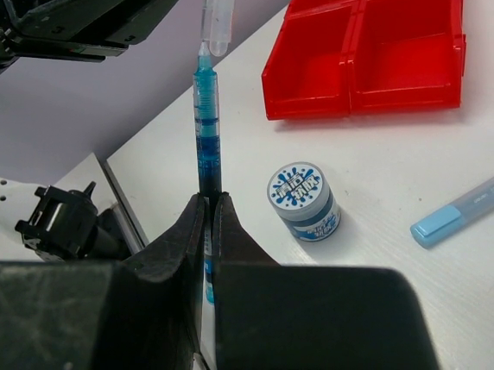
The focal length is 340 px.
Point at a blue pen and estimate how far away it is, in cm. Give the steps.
Pixel: (475, 203)
Edges: (451, 203), (464, 226)
Size in the image = √((464 - 451)² + (226 - 203)²) = 26 px
Real size ≈ 2.4 cm
Distance from the camera = focal length · real size / size in the image = 340 · 2.4 / 26 = 31.4 cm
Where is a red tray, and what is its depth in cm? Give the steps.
Pixel: (370, 41)
Edges: (277, 40), (461, 30)
Size in the image = √((461 - 277)² + (40 - 30)²) = 184 px
Real size ≈ 24.1 cm
Distance from the camera = focal length · real size / size in the image = 340 · 24.1 / 184 = 44.5 cm
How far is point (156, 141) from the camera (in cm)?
65.4
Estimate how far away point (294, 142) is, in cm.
48.9
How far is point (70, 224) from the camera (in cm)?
40.8
